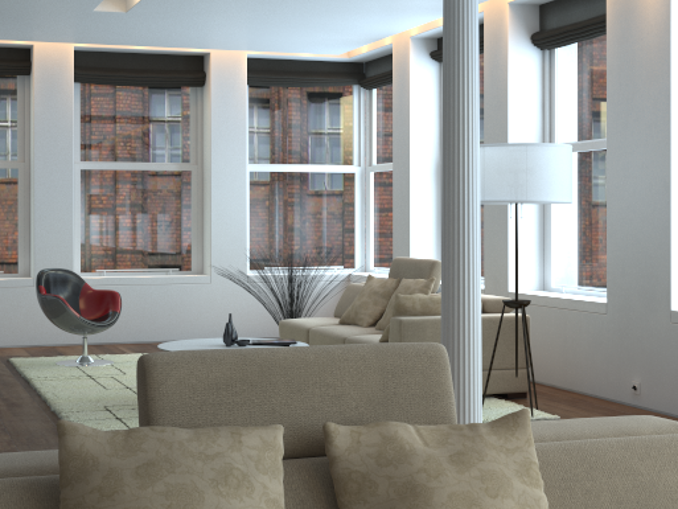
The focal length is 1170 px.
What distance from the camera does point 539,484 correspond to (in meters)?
2.78

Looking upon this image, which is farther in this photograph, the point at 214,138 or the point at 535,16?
the point at 214,138

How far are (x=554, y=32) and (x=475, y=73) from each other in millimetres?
4245

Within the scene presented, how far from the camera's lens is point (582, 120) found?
921 cm

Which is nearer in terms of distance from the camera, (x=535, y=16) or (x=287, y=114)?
(x=535, y=16)

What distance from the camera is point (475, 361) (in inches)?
207

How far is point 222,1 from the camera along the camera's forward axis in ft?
30.4

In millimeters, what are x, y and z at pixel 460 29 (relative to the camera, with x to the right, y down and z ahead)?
(537, -997, 5223)

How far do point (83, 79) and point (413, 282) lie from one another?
461 cm

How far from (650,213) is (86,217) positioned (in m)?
6.21

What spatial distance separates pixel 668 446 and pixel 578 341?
5.62 m

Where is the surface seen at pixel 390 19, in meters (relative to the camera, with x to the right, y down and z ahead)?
(0.44, -2.04, 10.18)

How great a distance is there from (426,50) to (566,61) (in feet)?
7.03

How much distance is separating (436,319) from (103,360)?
137 inches

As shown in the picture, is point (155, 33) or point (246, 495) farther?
point (155, 33)

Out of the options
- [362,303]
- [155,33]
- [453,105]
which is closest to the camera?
[453,105]

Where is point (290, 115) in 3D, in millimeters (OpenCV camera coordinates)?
(-537, -1520, 12790)

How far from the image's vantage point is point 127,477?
243cm

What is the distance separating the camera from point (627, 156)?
26.5ft

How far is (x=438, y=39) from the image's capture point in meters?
11.3

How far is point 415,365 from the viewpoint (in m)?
2.92

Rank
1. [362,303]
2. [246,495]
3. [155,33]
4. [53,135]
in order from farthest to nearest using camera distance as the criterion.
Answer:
[53,135]
[155,33]
[362,303]
[246,495]

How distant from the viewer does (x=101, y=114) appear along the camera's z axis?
12029mm
